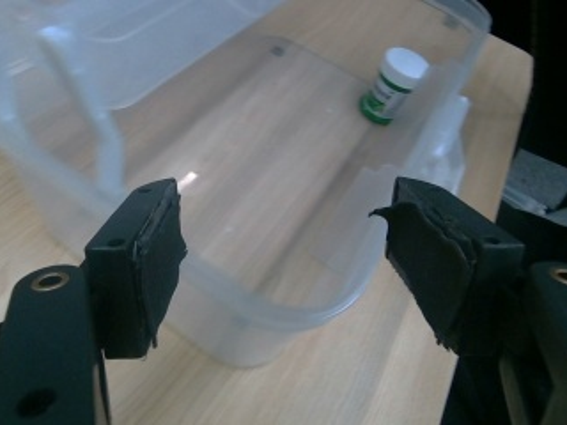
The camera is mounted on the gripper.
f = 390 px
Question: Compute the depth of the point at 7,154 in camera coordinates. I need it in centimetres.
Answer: Roughly 15.2 cm from the viewpoint.

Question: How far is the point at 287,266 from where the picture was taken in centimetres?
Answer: Looks like 25.9 cm.

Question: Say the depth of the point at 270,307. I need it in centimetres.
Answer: About 13.1 cm.

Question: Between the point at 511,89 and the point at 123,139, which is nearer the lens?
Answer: The closer one is the point at 123,139.

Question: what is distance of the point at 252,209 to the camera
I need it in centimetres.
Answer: 27.6 cm, roughly.

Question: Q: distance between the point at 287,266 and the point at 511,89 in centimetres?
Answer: Around 37.3 cm.

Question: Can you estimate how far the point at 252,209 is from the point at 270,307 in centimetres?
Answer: Roughly 15.0 cm in a straight line.

